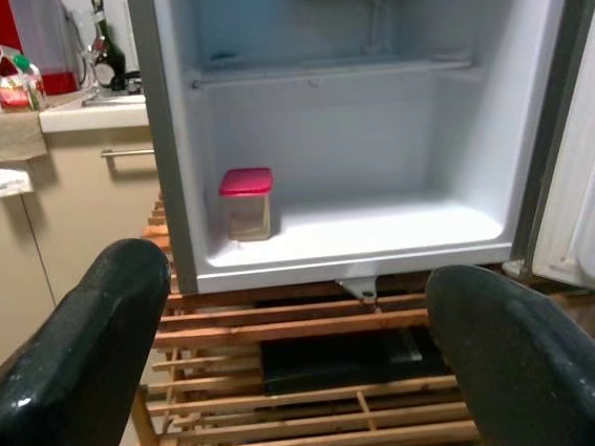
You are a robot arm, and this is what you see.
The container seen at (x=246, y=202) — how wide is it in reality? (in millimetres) roughly 54mm
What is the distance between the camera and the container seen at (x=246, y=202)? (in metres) roughly 0.502m
